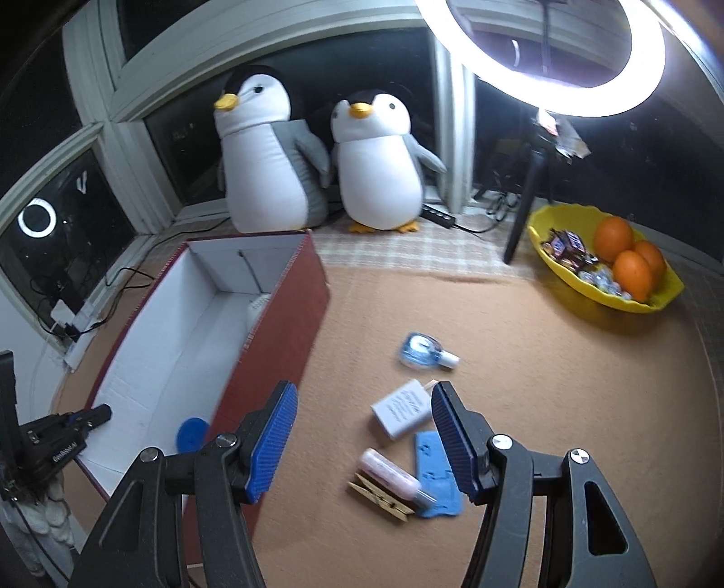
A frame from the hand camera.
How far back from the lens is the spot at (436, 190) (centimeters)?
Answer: about 44.8 centimeters
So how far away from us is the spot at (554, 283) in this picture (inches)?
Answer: about 12.2 inches
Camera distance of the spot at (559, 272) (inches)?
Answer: about 10.8 inches
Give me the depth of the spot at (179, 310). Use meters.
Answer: about 0.310 meters
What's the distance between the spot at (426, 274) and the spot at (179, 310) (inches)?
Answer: about 12.9 inches
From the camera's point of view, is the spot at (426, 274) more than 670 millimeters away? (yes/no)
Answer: no
